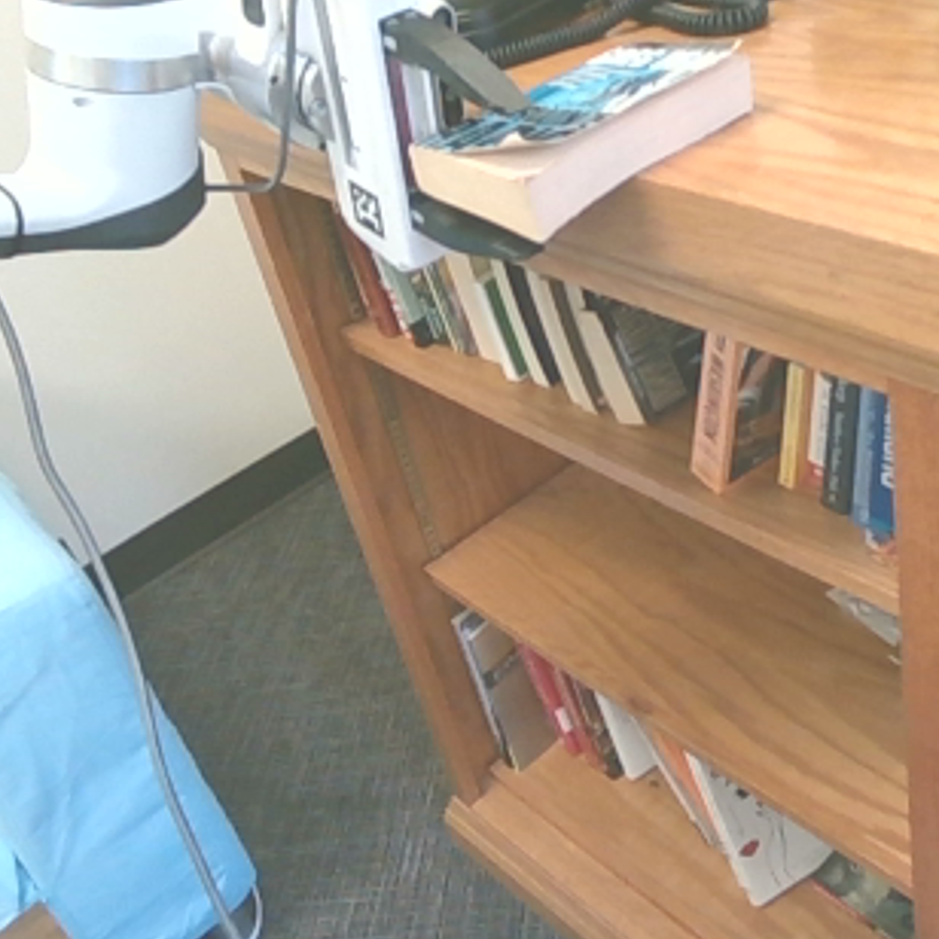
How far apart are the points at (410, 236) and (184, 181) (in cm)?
14.8
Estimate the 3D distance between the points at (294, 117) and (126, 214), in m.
0.12
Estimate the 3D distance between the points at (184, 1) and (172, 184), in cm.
10.9
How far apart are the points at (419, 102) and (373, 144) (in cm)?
3.6
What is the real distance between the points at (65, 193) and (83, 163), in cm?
2.1
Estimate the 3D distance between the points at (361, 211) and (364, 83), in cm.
10.5
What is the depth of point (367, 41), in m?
0.64
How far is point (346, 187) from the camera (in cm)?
74.4
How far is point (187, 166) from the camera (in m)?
0.74
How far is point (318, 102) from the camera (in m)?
0.71
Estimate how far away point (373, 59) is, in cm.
64.9
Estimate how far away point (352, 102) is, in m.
0.69
